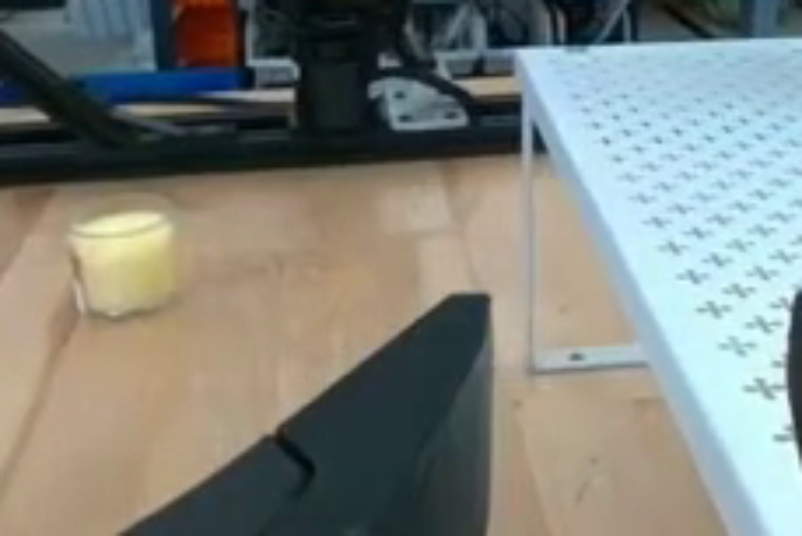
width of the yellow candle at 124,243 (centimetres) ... 4.6
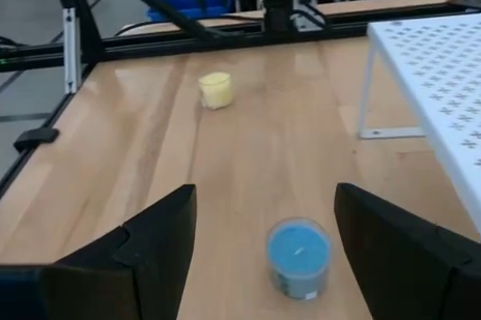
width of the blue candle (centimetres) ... 4.7
